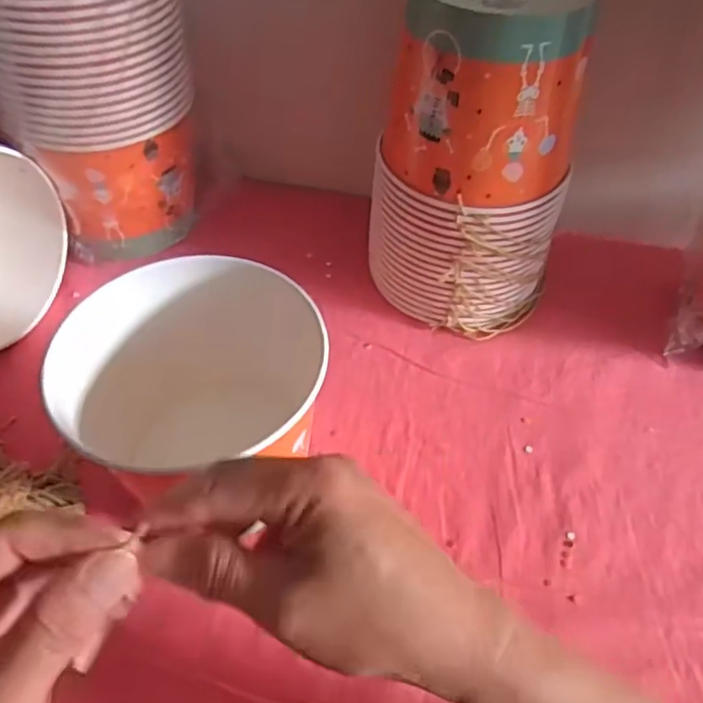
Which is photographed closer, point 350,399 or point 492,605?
point 492,605

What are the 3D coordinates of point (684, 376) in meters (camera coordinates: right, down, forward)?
(0.290, 0.022, 0.537)

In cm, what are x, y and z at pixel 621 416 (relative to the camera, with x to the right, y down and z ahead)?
(22.2, 5.3, 50.9)

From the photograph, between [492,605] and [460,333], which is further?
[460,333]

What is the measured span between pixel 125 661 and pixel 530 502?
29.1cm

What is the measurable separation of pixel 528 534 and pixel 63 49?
48.0 cm

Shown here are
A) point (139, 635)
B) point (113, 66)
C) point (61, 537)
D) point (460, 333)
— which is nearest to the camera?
point (61, 537)

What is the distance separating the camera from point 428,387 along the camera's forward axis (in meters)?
0.525

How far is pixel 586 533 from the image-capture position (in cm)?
44.7

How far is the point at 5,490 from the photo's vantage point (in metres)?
0.437

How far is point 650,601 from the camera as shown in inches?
16.52

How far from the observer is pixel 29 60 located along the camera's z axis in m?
0.444

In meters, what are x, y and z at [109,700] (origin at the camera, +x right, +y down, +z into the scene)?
(-0.143, 0.206, 0.378)

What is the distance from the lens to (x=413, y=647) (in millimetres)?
240

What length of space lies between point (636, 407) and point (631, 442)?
0.125ft

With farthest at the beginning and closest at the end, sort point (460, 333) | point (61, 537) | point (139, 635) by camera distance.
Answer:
point (460, 333) > point (139, 635) > point (61, 537)

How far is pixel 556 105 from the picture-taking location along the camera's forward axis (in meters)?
0.432

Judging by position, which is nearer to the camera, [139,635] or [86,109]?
[139,635]

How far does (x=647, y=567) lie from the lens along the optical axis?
0.433 metres

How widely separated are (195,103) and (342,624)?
52.8cm

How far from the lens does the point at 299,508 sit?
0.823ft

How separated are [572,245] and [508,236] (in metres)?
0.206

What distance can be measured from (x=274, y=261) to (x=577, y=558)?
378 millimetres
